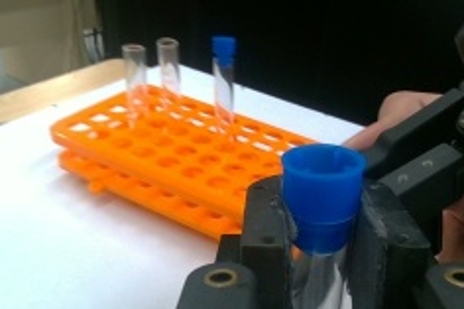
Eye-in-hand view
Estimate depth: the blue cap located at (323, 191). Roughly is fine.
9 centimetres
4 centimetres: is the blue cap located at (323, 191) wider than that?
no
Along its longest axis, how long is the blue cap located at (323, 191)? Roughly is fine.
3 centimetres
